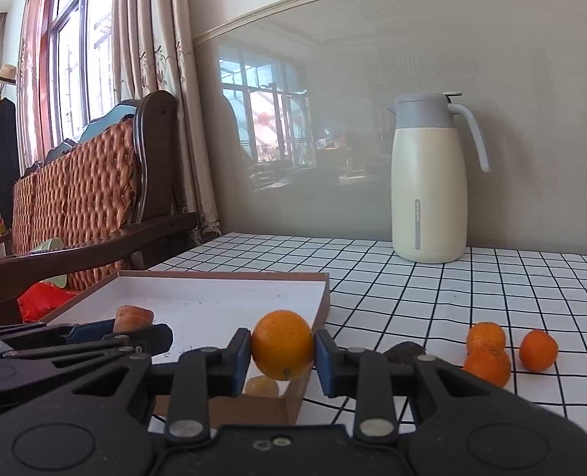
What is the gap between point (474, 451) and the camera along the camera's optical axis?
1.71 inches

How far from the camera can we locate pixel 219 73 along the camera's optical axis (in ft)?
2.469

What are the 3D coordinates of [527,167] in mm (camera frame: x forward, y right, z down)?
(473, 429, -138)

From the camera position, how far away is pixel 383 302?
38.9 centimetres

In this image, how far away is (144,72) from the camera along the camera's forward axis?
2.521 ft

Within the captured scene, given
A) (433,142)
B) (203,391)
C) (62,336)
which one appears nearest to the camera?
(203,391)

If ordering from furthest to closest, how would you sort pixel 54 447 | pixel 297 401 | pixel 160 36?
pixel 160 36 → pixel 297 401 → pixel 54 447

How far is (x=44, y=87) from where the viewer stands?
4.793 feet

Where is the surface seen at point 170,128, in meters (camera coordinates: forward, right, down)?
(0.769, -0.315, -0.288)

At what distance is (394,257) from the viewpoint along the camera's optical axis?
0.535m

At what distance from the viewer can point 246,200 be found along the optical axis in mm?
813

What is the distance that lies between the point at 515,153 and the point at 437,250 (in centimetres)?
25.5

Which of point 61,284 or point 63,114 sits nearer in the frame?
point 61,284

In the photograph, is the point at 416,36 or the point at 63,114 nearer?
the point at 416,36

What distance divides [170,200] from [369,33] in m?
0.613

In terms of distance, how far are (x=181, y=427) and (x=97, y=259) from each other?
0.620 m

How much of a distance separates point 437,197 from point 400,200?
0.204 ft

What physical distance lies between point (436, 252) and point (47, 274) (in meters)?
0.664

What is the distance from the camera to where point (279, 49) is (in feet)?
2.156

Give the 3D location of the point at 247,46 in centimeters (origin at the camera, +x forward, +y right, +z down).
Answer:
(69.2, -10.8, -47.3)

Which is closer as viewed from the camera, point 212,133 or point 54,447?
point 54,447

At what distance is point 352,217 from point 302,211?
4.72 inches

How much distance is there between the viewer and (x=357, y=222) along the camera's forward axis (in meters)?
0.678
